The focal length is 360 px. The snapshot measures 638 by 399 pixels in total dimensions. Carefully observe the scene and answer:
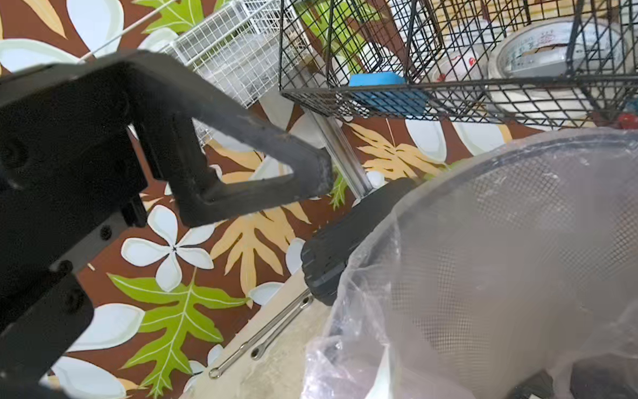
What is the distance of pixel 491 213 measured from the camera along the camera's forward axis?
24.2 cm

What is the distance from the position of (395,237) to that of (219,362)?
22.37 inches

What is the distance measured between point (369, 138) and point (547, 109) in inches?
21.08

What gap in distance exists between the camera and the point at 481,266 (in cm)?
25.8

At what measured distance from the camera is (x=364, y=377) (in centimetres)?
17.8

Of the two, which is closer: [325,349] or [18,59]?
[325,349]

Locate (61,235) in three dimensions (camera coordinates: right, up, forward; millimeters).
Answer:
(-82, -12, 135)

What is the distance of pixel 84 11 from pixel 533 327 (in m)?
0.69

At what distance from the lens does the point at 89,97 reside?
0.442ft

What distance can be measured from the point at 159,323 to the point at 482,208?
0.65 meters

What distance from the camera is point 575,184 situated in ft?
0.69

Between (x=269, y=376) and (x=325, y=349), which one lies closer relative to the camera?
(x=325, y=349)

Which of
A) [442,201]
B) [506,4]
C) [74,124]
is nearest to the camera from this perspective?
[74,124]

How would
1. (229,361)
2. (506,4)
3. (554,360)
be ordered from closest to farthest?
(554,360)
(506,4)
(229,361)

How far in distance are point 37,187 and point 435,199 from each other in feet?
0.67

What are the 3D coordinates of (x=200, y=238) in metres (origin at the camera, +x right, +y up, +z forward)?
(-0.213, -0.072, 0.725)

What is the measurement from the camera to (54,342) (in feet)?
0.41

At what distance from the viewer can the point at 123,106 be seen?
14.8 cm

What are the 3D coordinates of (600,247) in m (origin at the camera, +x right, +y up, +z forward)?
(0.199, -0.031, 0.224)

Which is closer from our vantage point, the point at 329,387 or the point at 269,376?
the point at 329,387

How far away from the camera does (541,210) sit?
9.16 inches

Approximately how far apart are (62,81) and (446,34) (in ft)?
1.29

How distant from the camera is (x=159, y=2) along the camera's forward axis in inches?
25.24
